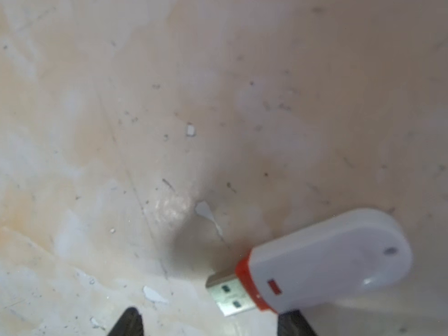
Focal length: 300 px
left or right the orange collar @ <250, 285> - right
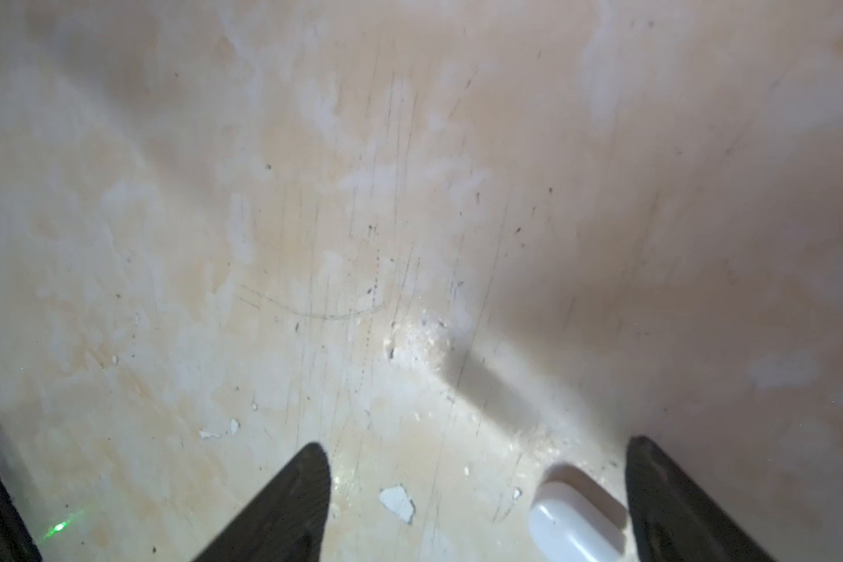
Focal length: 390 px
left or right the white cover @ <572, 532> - right
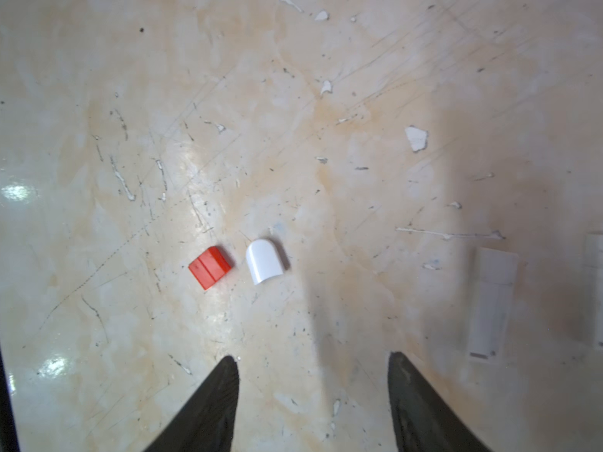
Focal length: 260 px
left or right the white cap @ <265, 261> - left
